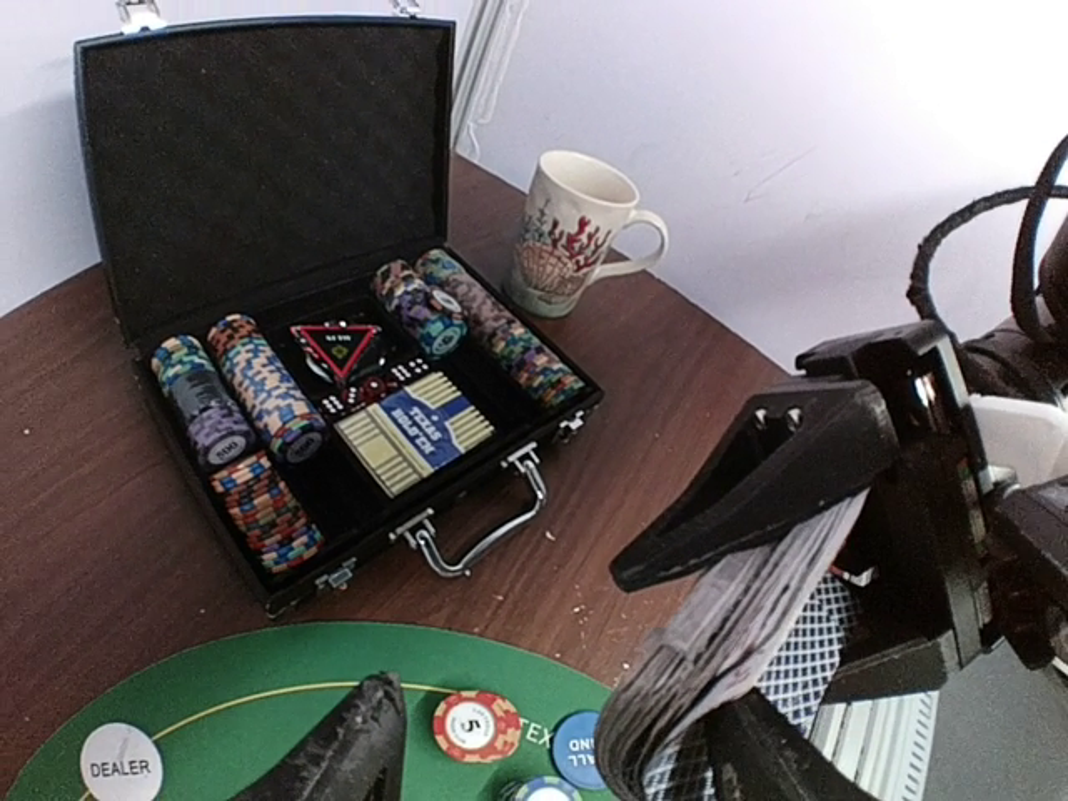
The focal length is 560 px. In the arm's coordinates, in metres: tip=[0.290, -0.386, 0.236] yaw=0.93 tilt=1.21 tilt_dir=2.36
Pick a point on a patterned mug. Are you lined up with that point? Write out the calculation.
Patterned mug: pixel (579, 201)
Going straight down, the gripper lands at: (415, 787)
Offset right in the picture ≈ 0.047 m
Offset up in the picture ≈ 0.393 m
Picture right, in the arm's axes = (cos(yaw), sin(yaw)) = (cos(0.93), sin(0.93)) = (0.598, 0.802)
Picture up, in the arm's axes = (-sin(yaw), cos(yaw)) = (-0.802, 0.598)
Move = offset right × picture right + offset up × picture up = 0.047 × (0.598, 0.802) + 0.393 × (-0.802, 0.598) = (-0.287, 0.273) m
New position = tip + move = (0.290, -0.386) + (-0.287, 0.273) = (0.003, -0.113) m
Distance to move = √((-0.287)² + 0.273²) = 0.396 m
Lined up (within 0.02 m)? 0.396 ≥ 0.02, so no
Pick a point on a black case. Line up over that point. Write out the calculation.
Black case: pixel (269, 154)
Going straight down, the gripper lands at: (415, 787)
Offset right in the picture ≈ -0.187 m
Offset up in the picture ≈ 0.336 m
Picture right, in the arm's axes = (cos(yaw), sin(yaw)) = (cos(0.93), sin(0.93)) = (0.598, 0.802)
Picture up, in the arm's axes = (-sin(yaw), cos(yaw)) = (-0.802, 0.598)
Move = offset right × picture right + offset up × picture up = -0.187 × (0.598, 0.802) + 0.336 × (-0.802, 0.598) = (-0.381, 0.051) m
New position = tip + move = (0.290, -0.386) + (-0.381, 0.051) = (-0.091, -0.335) m
Distance to move = √((-0.381)² + 0.051²) = 0.384 m
Already lined up (within 0.02 m)? 0.384 ≥ 0.02, so no
